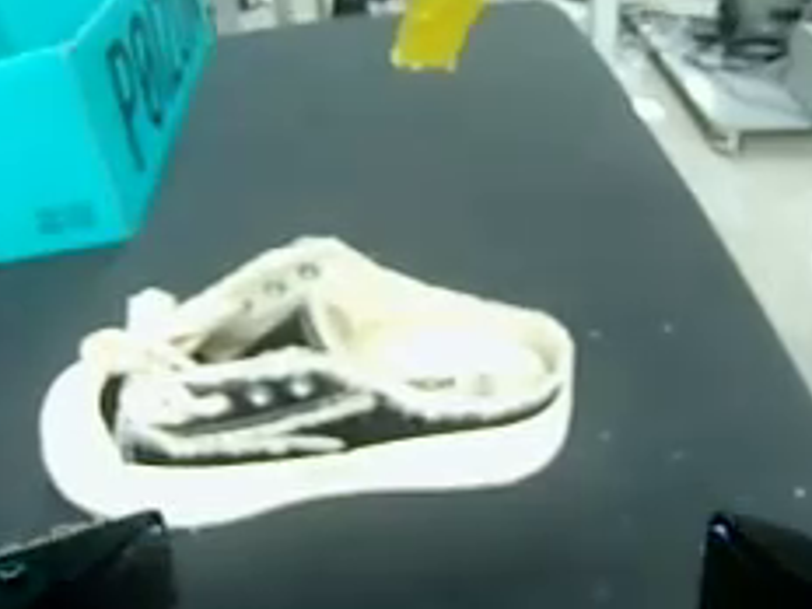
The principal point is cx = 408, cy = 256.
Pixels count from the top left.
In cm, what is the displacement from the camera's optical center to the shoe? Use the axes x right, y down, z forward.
(-4.1, 3.9, 27.6)
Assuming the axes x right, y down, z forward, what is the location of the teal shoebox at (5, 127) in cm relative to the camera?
(-29.0, -9.6, 43.6)
